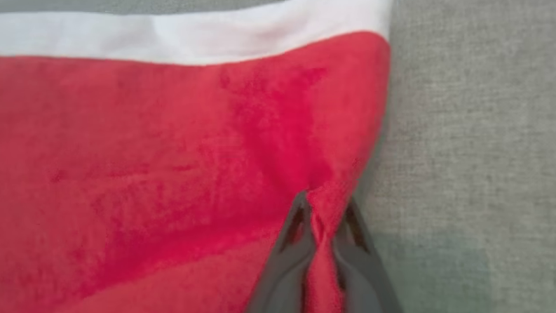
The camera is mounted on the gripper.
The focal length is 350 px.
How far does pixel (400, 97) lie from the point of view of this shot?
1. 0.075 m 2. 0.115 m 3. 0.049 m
2.
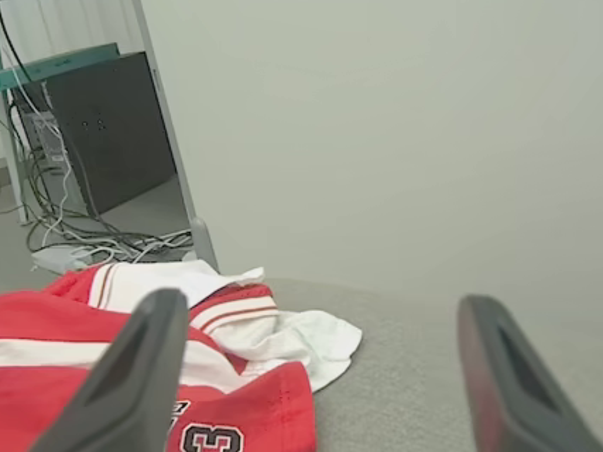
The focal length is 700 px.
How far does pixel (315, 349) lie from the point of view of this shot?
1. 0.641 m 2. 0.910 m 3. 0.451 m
3.
